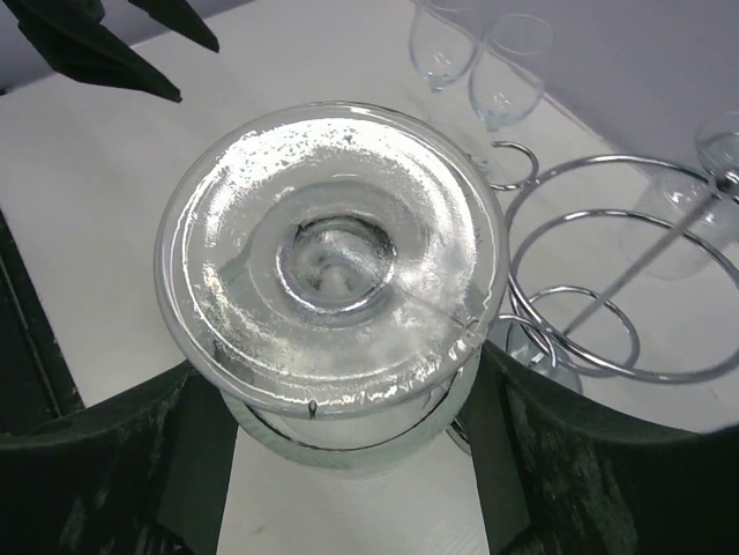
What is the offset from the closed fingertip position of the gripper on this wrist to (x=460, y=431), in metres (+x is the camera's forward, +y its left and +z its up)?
(0.278, -0.089, -0.124)

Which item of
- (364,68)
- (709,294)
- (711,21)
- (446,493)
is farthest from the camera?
(364,68)

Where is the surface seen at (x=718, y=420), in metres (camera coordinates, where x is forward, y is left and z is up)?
(0.439, -0.340, -0.138)

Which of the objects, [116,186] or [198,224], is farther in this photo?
[116,186]

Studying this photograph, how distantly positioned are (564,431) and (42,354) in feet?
1.815

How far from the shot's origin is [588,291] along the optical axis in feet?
1.665

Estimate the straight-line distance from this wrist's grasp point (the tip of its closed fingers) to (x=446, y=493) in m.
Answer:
0.319

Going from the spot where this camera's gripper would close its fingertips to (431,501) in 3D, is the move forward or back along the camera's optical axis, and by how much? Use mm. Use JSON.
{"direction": "forward", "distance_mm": 255}

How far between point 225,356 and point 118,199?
0.579 m

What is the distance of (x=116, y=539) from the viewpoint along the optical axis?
0.072 metres

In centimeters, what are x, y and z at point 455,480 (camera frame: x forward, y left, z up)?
(41.3, -7.6, -18.3)

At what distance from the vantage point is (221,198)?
10.0cm

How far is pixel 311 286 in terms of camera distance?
0.097 meters

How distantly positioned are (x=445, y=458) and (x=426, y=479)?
26mm

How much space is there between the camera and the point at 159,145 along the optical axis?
618mm

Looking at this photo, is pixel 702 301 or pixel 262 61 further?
pixel 262 61

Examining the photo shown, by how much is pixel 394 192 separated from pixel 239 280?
4.0 centimetres

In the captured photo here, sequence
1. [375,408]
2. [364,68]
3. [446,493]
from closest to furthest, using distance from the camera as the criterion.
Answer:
[375,408]
[446,493]
[364,68]

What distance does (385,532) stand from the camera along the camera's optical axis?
1.287 ft

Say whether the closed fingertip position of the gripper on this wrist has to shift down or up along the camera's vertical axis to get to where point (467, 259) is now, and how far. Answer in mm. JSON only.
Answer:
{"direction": "up", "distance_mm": 24}

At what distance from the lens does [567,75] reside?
0.639 metres

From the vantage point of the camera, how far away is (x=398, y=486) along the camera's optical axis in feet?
1.347

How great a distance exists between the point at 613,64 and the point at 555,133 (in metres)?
0.105

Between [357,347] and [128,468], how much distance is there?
0.046 m

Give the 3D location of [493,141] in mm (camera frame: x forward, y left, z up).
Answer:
(618, -165, 189)

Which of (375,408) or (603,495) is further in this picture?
(375,408)

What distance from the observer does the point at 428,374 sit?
0.299 ft
